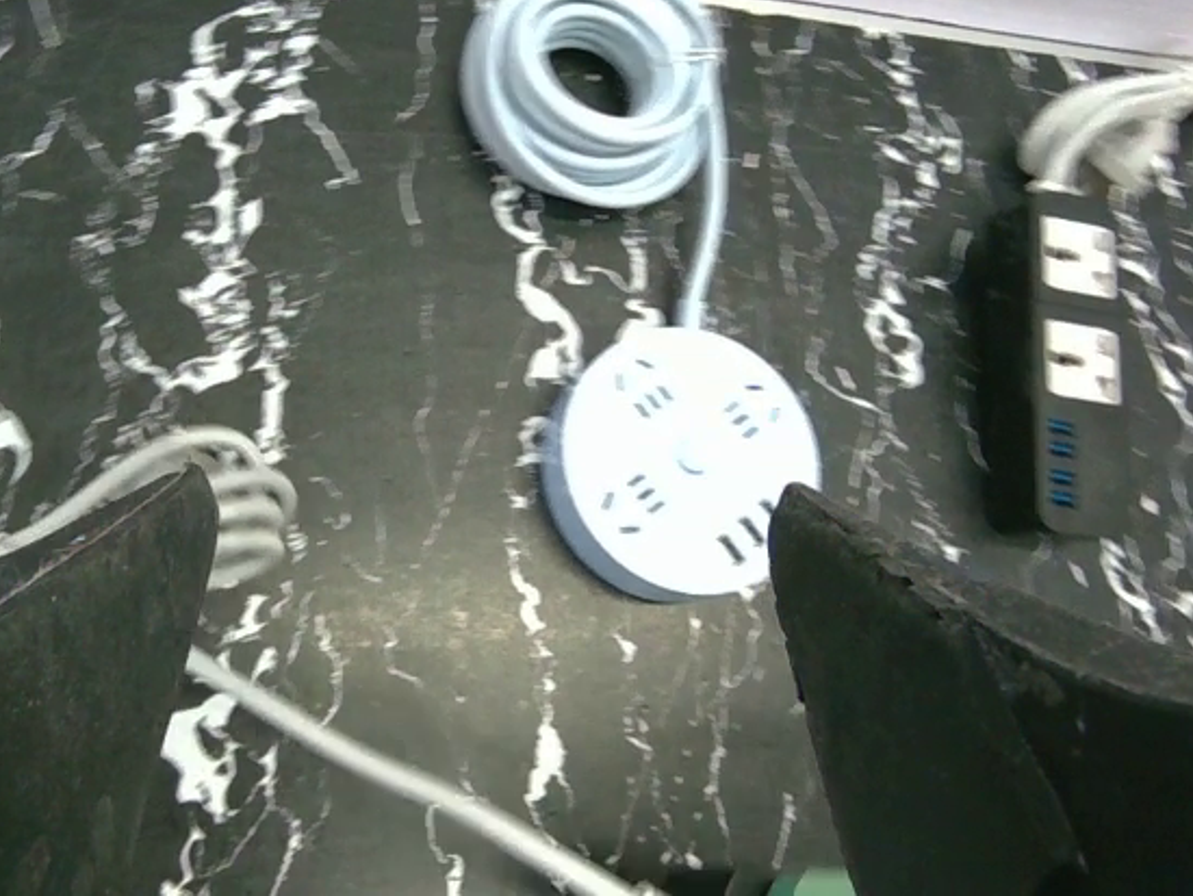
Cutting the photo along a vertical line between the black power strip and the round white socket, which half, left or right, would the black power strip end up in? right
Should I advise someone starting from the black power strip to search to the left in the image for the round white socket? yes
